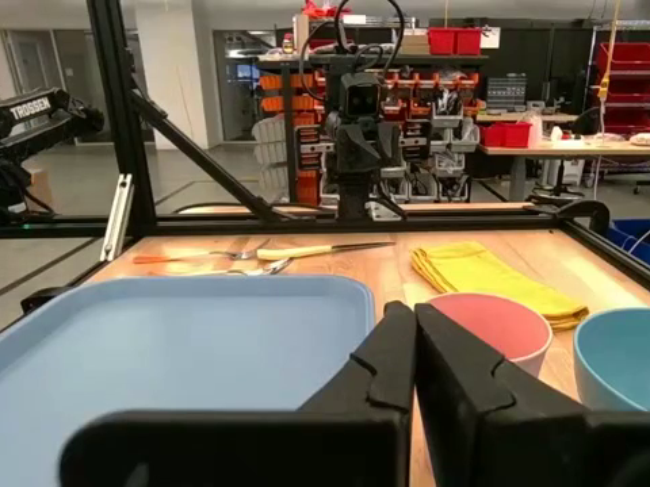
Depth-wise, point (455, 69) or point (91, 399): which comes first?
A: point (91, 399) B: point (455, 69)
A
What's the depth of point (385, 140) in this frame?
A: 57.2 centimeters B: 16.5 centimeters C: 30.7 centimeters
A
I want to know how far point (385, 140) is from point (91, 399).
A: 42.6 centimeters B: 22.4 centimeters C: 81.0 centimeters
A
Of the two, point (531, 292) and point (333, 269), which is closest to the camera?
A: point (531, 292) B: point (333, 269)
A
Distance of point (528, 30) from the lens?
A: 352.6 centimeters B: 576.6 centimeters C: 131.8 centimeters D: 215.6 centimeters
A
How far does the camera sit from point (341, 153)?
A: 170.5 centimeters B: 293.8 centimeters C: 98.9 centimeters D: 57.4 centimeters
D
